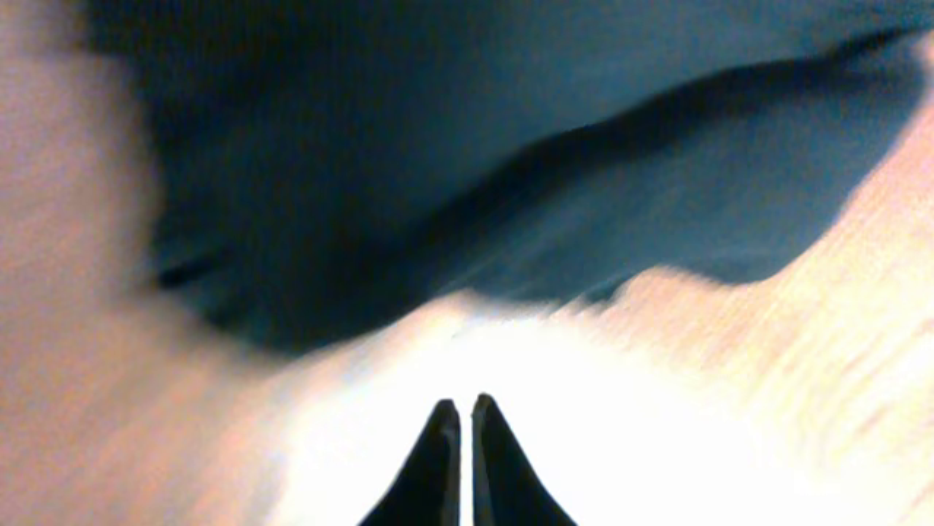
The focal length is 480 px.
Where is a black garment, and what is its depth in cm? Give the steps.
Pixel: (514, 148)
Opposite edges: (162, 175), (864, 175)
Span in the image = 864 − 162 = 702 px
True span ≈ 25.3 cm
Distance = focal length × true span ÷ span in the image = 480 × 25.3 ÷ 702 = 17.3 cm
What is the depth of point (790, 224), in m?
0.183
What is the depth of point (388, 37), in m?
0.144
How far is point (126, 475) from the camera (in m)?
0.149
